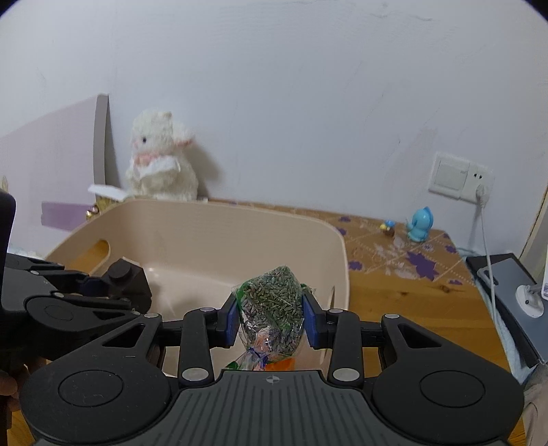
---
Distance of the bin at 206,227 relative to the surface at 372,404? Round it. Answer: 11 inches
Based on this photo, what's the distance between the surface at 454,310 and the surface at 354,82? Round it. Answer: 17 inches
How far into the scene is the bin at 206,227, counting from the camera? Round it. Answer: 12 inches
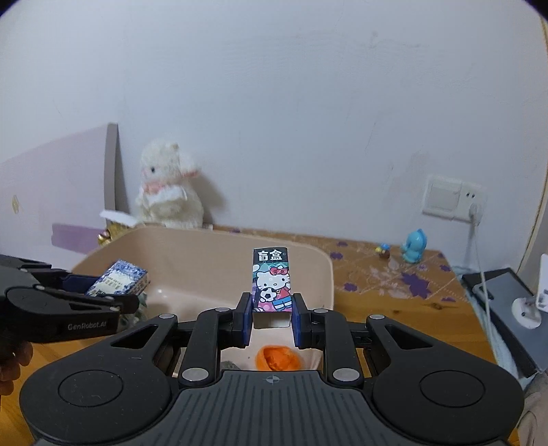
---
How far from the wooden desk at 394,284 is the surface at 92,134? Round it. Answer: 33 inches
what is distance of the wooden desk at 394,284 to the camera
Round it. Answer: 17 inches
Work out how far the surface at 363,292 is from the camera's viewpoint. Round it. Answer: 16 inches
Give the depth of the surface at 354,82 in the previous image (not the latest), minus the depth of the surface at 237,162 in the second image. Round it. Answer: -6 inches
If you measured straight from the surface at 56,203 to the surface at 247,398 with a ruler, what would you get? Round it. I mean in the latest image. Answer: 38 inches
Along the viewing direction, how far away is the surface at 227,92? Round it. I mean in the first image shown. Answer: 18 inches
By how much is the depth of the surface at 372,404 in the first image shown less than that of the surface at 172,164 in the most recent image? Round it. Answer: 17 inches
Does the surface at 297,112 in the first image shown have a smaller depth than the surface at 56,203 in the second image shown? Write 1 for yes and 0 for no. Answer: 1
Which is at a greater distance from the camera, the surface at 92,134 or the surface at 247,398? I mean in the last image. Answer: The surface at 92,134
